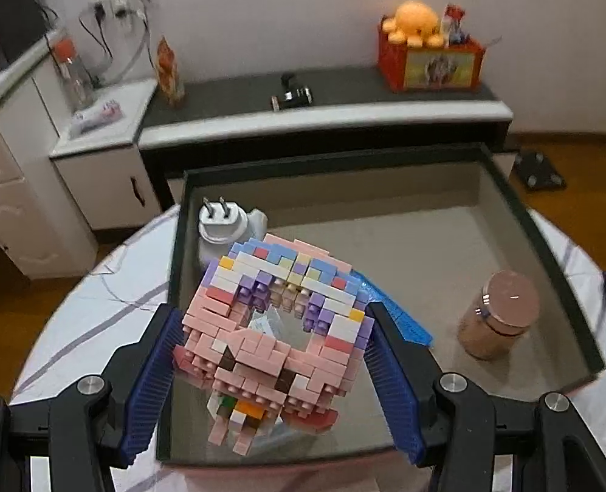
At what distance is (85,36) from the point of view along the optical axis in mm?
972

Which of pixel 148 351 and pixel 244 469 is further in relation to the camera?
pixel 244 469

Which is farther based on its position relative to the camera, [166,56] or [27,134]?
[166,56]

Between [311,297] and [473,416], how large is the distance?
5.2 cm

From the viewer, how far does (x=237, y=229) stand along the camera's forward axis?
27.2cm

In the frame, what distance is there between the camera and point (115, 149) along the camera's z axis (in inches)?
37.12

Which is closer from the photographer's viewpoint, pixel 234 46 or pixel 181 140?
pixel 181 140

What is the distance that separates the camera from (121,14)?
0.95m

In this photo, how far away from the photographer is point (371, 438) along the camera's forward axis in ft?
0.71

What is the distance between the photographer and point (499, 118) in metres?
1.02

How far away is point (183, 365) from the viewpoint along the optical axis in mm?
98

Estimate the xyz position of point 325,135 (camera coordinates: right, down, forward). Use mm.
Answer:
(66, -309, 1018)

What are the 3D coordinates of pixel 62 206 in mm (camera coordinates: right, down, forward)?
(-758, -114, 1006)

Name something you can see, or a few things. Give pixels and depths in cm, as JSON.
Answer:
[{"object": "dark open box", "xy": [544, 252], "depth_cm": 24.3}, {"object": "white plug adapter", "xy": [225, 224], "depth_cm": 26.5}, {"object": "striped tablecloth", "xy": [82, 336], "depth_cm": 26.5}, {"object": "low cabinet", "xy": [326, 117], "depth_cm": 99.8}, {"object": "pink round jar", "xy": [498, 314], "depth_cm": 21.1}]

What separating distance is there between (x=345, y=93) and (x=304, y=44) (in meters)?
0.26

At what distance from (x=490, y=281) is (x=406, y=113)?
35.43 inches

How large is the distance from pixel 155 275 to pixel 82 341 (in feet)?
0.29

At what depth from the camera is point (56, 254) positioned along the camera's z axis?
41.32 inches
